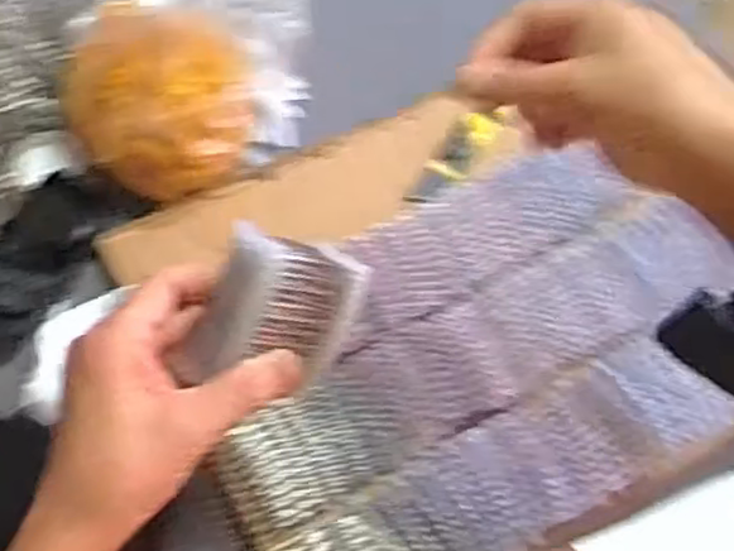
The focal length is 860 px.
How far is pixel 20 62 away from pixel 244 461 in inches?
11.83

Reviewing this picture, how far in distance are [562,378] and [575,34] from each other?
203mm

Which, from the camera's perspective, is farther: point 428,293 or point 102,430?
point 428,293

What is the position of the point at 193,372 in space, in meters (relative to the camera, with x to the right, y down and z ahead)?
(-0.073, 0.041, 0.356)

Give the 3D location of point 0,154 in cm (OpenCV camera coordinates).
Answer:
(-23.9, -7.9, 54.3)

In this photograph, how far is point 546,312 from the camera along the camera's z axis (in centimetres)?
52.0

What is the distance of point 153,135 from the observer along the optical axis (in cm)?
51.8

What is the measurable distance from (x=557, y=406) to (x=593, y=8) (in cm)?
22.0

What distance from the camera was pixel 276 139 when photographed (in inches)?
22.65

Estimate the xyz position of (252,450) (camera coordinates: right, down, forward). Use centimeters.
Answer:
(-6.5, 9.8, 47.3)

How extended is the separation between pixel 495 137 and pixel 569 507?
9.42 inches

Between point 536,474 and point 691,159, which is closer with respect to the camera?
point 691,159

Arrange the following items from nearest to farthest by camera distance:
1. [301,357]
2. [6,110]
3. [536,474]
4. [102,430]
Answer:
[102,430], [301,357], [536,474], [6,110]

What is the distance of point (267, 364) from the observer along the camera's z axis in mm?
337

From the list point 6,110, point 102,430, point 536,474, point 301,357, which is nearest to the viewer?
point 102,430

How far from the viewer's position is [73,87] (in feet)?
1.768

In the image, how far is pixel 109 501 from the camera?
0.306 metres

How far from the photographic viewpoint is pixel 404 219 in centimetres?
54.0

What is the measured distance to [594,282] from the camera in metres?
0.534

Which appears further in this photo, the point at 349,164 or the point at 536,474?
the point at 349,164

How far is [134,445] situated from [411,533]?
202 mm

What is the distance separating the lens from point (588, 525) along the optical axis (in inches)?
18.82

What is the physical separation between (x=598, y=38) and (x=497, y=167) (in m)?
0.190
